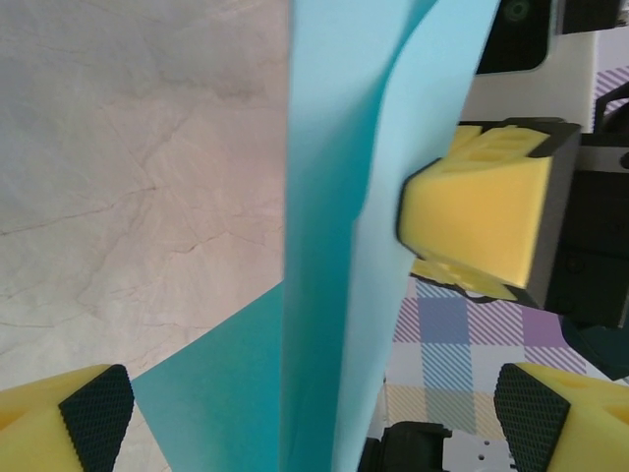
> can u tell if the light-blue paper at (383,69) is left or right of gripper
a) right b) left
a
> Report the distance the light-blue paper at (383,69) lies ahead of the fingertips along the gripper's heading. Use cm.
1.4 centimeters
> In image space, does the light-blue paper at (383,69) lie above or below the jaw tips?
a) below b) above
b
